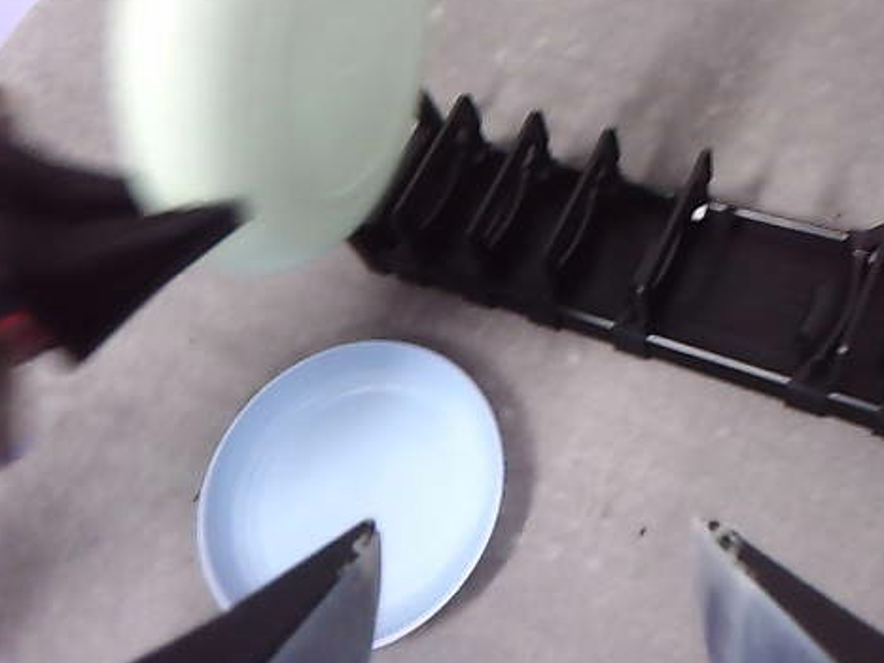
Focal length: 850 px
In this camera frame, the fingers aim at the green plate at (264, 88) once they move up.
The sideways correction needed to align the end effector with the long black rack at (691, 286) is 8.9 centimeters right.
Along the gripper's pointing direction, the long black rack at (691, 286) lies ahead of the fingertips by 41.0 centimeters.
The Euclidean distance from the gripper fingertips to the blue plate at (349, 485) is 43.8 centimeters.
Along the gripper's pointing direction, the green plate at (264, 88) lies ahead of the fingertips by 26.8 centimeters.
